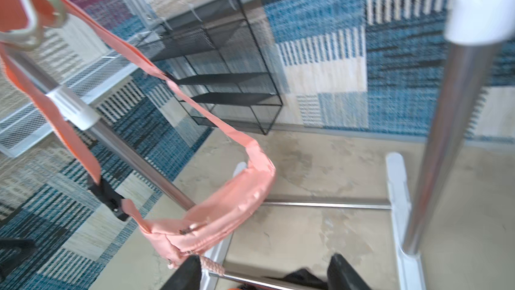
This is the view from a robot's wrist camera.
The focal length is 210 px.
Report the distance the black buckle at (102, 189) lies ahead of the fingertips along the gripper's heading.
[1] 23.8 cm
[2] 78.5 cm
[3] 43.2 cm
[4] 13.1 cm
4
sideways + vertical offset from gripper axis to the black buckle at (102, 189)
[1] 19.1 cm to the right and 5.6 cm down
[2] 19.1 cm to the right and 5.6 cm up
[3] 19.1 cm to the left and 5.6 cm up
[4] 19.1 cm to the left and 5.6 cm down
4
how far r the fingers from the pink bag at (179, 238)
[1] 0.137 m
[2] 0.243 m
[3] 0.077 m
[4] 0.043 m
2
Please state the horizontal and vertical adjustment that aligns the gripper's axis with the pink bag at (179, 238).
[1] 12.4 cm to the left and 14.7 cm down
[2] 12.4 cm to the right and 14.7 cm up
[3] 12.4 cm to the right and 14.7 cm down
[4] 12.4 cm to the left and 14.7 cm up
1
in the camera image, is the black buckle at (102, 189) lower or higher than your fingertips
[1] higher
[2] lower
1
